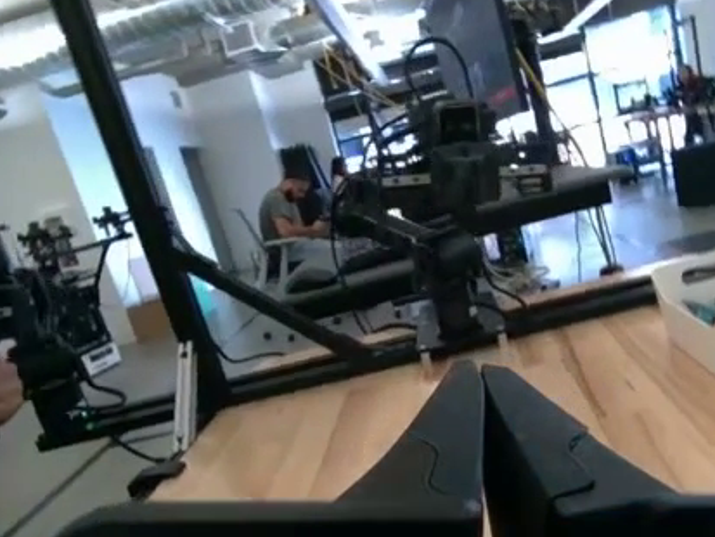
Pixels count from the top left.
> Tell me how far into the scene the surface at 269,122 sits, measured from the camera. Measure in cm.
~531.5 cm
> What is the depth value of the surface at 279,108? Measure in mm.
~5289 mm
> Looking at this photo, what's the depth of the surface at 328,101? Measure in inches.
~203.6 in
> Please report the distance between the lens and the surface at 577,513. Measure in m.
~0.053 m
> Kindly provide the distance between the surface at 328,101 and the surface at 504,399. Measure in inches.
~209.3 in
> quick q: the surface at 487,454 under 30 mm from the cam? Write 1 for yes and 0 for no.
0
